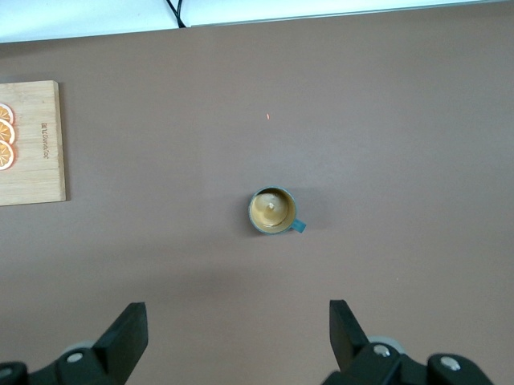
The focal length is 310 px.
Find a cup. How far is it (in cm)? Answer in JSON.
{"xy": [271, 208], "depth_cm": 62.0}
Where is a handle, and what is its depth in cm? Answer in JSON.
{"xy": [299, 224], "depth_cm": 61.3}
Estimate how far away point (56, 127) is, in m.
0.603
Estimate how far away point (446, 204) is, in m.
0.621
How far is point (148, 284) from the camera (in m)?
0.620
